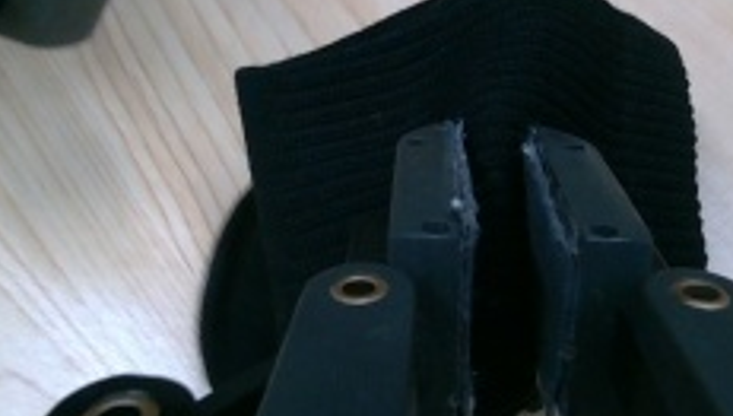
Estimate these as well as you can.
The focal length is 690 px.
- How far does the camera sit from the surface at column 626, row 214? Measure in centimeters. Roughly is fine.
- approx. 8 cm
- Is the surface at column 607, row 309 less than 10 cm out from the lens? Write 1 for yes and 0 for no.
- 1
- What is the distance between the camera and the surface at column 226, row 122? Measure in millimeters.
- approx. 175 mm
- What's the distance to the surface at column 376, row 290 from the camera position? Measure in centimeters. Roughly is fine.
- approx. 7 cm
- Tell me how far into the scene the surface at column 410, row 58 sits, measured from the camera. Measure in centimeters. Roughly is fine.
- approx. 12 cm
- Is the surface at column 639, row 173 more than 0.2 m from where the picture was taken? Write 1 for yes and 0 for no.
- 0
